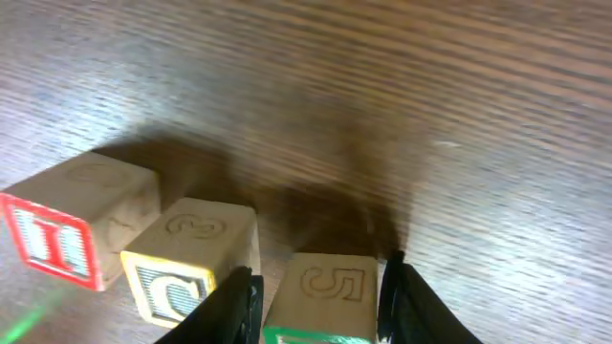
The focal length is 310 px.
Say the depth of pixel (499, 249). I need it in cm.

9.2 centimeters.

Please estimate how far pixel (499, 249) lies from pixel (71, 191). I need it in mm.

131 millimeters.

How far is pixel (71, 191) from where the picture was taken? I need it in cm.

9.3 centimeters.

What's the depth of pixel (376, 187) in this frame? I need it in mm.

93 millimeters.

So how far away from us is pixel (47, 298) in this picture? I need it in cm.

17.2 centimeters.

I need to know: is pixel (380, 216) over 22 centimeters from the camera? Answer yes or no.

No.

